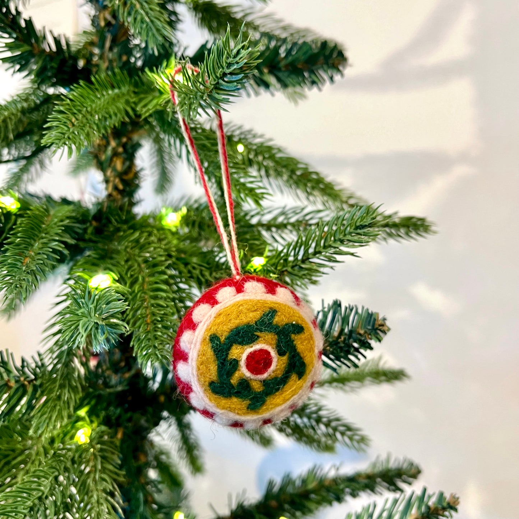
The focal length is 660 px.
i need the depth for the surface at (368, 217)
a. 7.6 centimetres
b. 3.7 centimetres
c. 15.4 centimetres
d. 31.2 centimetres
d. 31.2 centimetres
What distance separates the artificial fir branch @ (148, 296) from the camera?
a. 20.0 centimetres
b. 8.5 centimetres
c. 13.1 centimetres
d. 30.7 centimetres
d. 30.7 centimetres
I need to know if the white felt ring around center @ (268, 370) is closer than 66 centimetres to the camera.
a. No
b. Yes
b. Yes
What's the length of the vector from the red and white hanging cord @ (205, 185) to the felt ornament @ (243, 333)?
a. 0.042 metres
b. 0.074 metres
b. 0.074 metres
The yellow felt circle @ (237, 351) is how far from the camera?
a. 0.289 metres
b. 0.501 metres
a. 0.289 metres
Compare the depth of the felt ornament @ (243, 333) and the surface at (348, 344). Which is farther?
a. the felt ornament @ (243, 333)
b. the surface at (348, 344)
b. the surface at (348, 344)
